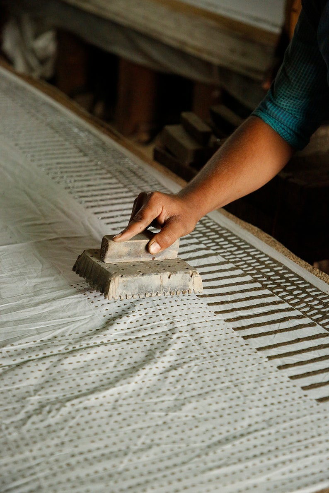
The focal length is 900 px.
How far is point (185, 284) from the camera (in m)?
1.410
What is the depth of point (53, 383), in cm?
121.7
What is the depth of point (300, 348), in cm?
132.5
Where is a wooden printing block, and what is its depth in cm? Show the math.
Pixel: (137, 276)
Endpoints: (73, 270), (201, 282)
Apparent size = √((201 - 73)² + (282 - 270)²) = 129 px
Real size ≈ 20.0 cm
Depth = focal length · real size / apparent size = 900 · 20.0 / 129 = 139.5 cm
